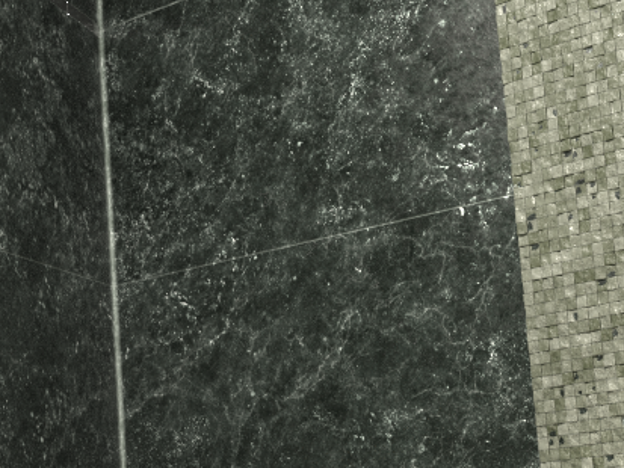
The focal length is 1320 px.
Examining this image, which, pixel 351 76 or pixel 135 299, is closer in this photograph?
pixel 351 76

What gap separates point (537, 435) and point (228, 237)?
829 millimetres

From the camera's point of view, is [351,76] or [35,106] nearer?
[351,76]

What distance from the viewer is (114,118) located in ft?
9.79

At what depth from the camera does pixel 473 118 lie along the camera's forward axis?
2324mm

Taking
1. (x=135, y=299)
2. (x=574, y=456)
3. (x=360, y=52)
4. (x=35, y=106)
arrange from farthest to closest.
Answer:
(x=135, y=299) > (x=35, y=106) > (x=360, y=52) > (x=574, y=456)

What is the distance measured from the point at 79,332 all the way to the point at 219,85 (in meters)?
0.57

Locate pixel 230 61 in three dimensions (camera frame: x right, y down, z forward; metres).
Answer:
(-0.15, -0.34, 2.76)

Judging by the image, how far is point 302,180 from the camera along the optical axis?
102 inches

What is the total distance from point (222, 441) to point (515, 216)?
0.81 meters

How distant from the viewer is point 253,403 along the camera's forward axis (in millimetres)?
2616

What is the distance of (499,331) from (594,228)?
25 centimetres

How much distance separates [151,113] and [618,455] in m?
1.32

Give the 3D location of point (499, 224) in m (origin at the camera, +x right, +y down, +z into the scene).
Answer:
(0.32, -0.02, 2.26)

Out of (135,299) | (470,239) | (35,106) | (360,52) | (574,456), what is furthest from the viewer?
(135,299)

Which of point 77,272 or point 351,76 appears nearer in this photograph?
point 351,76

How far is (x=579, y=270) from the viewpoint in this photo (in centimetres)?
214

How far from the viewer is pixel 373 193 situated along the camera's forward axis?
97.0 inches

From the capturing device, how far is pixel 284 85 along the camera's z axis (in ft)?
8.68

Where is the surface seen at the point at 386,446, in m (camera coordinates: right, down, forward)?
(0.13, 0.38, 2.38)

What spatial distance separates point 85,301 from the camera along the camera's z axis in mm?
2791

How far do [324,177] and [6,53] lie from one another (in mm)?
623

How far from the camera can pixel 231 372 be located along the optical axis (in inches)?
105
